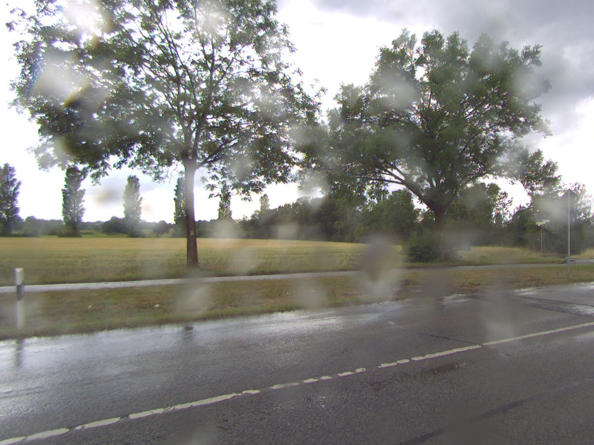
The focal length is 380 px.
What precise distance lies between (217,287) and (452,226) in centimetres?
6693

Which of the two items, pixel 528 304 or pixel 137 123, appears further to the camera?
pixel 137 123

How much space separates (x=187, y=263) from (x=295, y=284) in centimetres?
665

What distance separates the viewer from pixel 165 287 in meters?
10.5

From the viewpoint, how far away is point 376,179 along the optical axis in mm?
26978

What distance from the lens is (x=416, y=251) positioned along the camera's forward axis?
21026 mm

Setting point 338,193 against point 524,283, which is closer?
point 524,283

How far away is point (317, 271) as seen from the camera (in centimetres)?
1525

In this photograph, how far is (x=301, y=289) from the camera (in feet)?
34.0

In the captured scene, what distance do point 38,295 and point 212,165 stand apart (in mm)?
12453

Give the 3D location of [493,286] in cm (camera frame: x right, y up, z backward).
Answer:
(561, -176, -1051)

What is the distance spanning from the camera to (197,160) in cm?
1789

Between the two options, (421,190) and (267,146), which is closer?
(267,146)

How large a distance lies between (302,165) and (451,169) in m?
10.1

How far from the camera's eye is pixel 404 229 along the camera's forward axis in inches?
3077

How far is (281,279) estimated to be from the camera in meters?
11.9

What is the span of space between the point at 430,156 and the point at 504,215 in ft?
190

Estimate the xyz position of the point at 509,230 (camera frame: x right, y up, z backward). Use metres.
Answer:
(38.26, -1.34, -66.10)

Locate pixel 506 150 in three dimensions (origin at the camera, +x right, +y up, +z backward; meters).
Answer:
(12.49, 4.16, -21.88)

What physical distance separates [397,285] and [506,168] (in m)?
13.6

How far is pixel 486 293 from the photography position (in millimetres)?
9220

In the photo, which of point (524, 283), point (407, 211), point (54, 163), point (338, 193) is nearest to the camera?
point (524, 283)

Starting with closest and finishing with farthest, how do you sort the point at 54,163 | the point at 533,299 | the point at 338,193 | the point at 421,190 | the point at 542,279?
the point at 533,299
the point at 542,279
the point at 54,163
the point at 338,193
the point at 421,190
